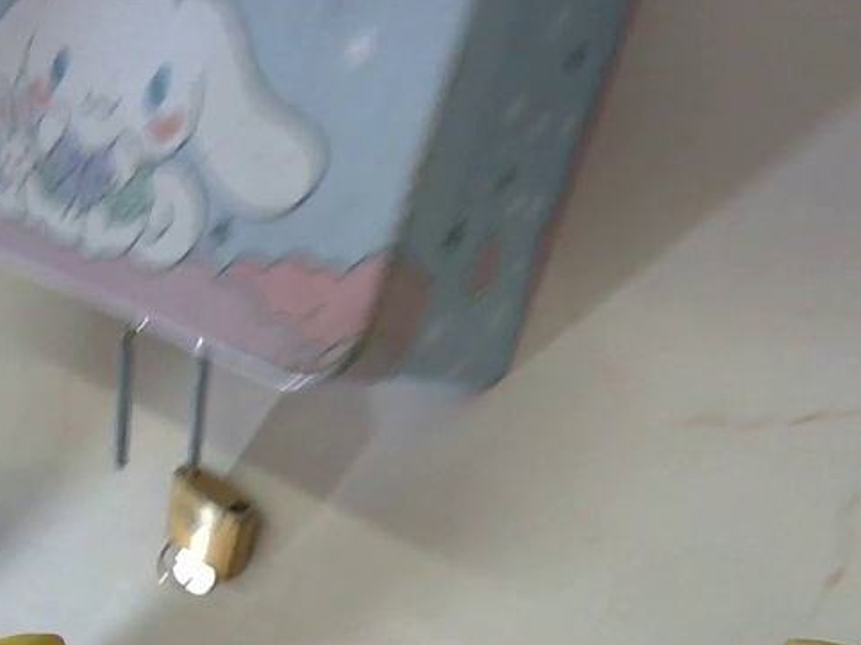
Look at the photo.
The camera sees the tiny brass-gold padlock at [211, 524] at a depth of 21 centimetres.
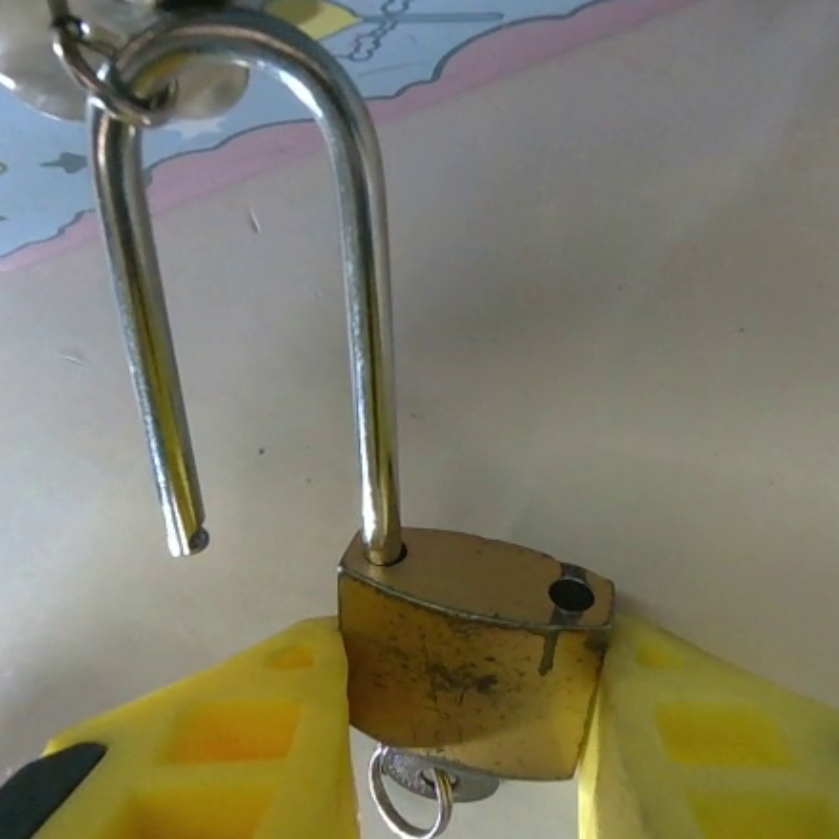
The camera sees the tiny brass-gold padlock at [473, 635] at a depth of 8 centimetres.
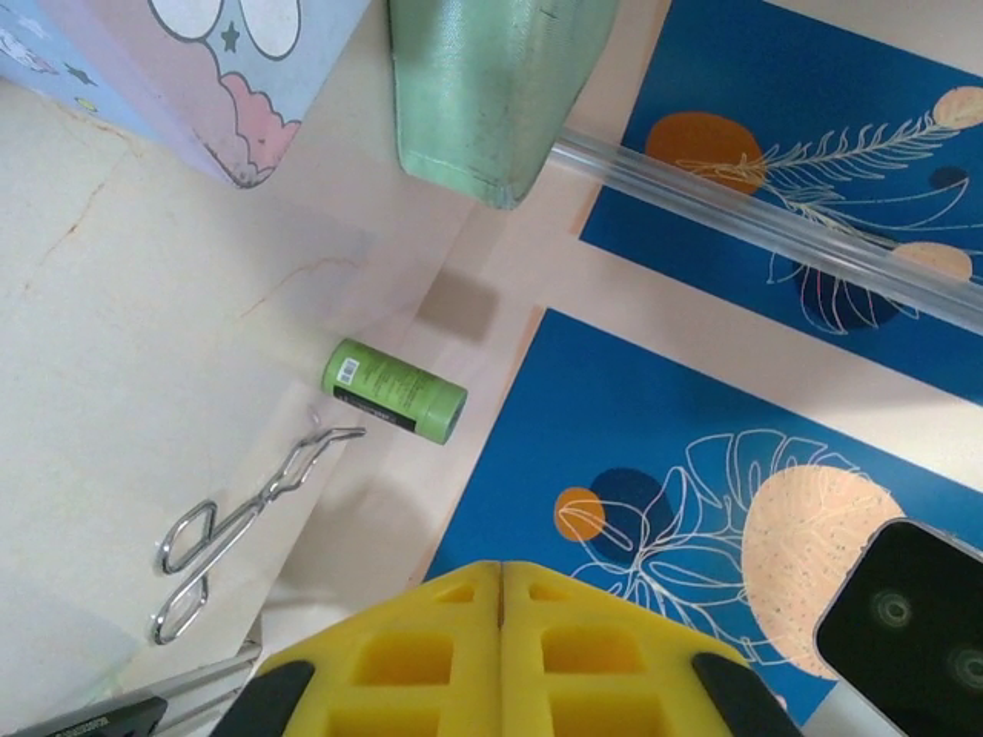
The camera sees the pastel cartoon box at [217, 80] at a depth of 13 centimetres.
